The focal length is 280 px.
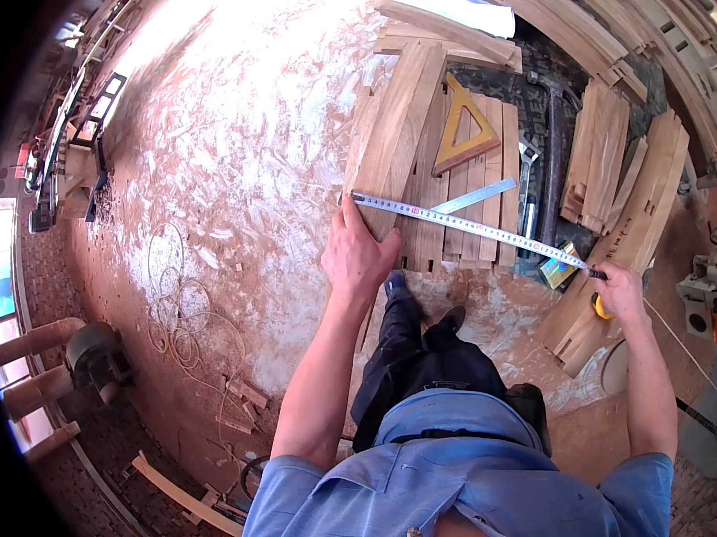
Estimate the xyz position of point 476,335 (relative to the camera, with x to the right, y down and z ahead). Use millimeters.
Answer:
(542, 317, 1175)

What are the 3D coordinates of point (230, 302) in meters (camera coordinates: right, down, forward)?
(-0.729, 0.182, 1.428)

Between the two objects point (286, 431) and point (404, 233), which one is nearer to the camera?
point (286, 431)

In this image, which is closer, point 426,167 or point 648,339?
point 648,339

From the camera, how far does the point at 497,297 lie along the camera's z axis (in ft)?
3.766

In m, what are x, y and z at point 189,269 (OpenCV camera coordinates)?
(-1.043, 0.000, 1.463)

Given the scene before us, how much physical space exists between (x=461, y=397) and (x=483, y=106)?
0.510 m

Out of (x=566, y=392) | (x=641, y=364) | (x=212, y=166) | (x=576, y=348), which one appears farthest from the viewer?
(x=212, y=166)

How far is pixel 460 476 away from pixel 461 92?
58.5cm

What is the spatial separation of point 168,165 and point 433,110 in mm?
1754

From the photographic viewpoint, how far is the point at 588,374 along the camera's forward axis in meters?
1.028

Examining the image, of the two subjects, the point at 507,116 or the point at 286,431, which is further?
the point at 507,116

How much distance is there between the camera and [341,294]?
1.195ft

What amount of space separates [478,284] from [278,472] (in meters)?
1.132

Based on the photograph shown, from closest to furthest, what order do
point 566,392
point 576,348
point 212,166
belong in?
point 576,348
point 566,392
point 212,166

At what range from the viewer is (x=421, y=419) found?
331 mm

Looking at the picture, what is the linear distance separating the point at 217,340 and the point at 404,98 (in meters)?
1.595

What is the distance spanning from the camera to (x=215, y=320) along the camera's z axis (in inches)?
57.16

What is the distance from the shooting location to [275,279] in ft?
4.448

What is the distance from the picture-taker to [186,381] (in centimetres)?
155.4

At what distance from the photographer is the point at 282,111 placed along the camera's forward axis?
1.250 m

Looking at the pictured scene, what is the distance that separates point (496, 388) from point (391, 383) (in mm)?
212

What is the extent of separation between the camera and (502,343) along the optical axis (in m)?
1.160
